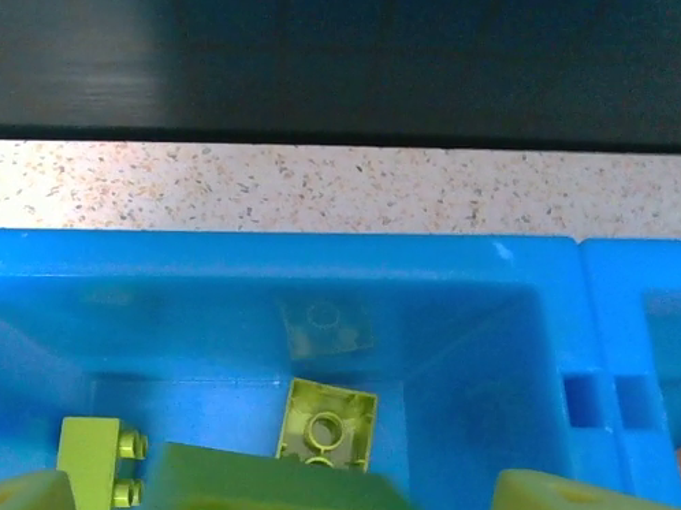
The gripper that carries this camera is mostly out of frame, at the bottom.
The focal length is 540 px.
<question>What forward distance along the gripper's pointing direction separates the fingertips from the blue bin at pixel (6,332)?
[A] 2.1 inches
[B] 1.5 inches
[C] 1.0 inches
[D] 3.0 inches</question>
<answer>[A]</answer>
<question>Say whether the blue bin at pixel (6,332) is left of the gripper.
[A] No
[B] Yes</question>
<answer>[B]</answer>
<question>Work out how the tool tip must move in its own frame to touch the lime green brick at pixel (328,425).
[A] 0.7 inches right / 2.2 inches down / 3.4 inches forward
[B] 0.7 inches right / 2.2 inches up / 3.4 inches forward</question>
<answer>[A]</answer>
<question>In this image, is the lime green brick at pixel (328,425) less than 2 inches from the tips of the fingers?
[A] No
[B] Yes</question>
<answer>[A]</answer>
